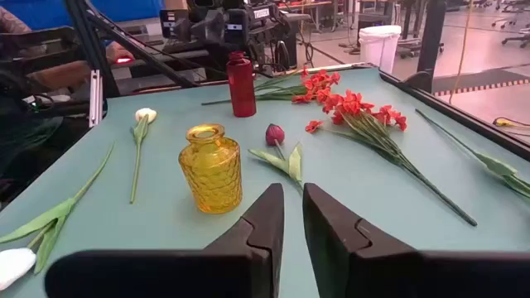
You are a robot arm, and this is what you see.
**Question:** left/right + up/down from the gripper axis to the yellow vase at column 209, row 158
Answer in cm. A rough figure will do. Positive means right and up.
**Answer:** -8, -6

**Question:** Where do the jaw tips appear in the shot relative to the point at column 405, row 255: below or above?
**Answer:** above

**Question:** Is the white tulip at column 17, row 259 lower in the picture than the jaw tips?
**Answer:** yes

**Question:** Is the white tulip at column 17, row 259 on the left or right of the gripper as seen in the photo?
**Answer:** left

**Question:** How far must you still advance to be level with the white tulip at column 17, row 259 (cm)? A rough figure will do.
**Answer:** 11

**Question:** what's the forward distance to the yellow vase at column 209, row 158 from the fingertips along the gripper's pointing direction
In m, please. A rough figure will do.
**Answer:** 0.18

